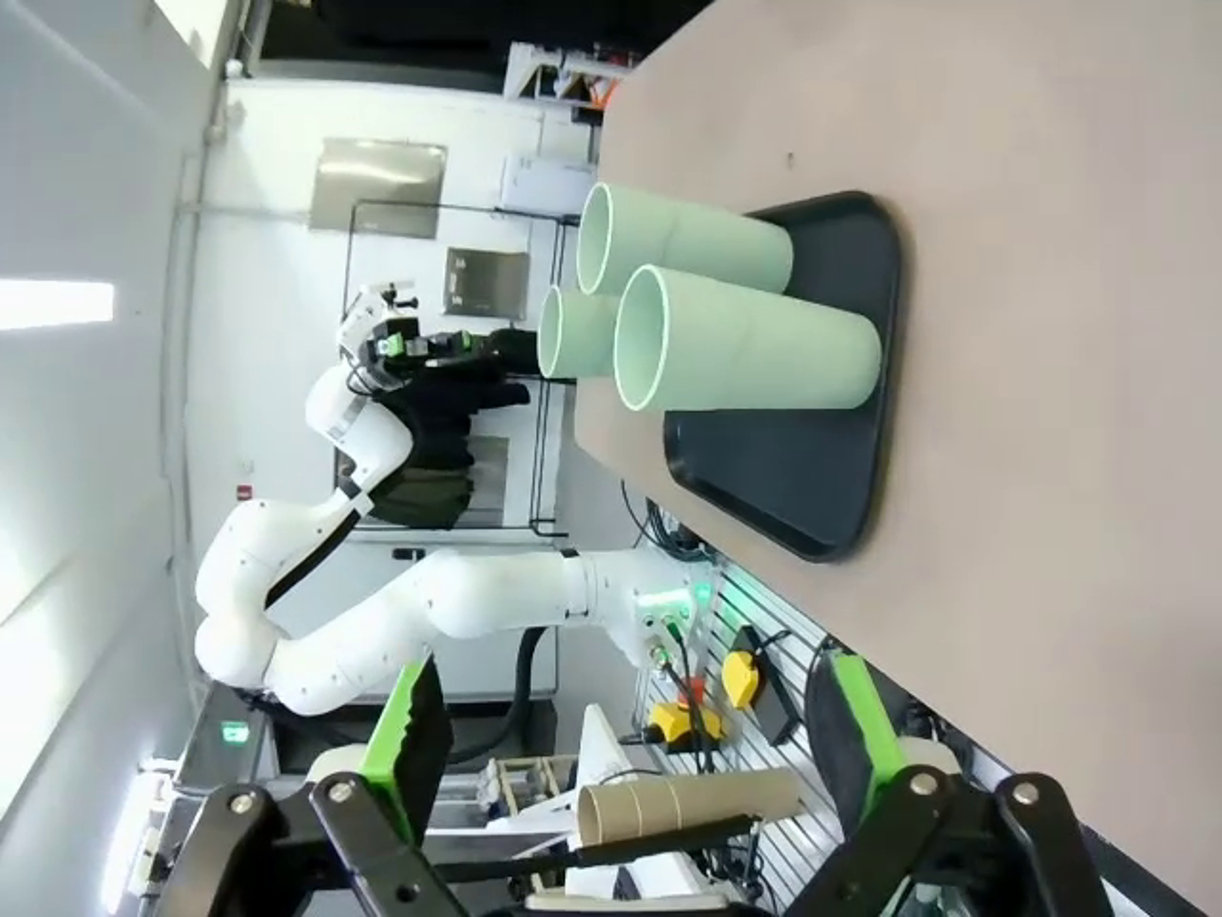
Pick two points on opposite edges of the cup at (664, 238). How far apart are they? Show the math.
Actual span ~ 17.0 cm
Endpoints: (579, 238), (789, 238)
Span in pixels = 789 - 579 = 210 px
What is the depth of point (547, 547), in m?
4.615
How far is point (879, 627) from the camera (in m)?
0.427
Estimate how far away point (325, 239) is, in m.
3.772
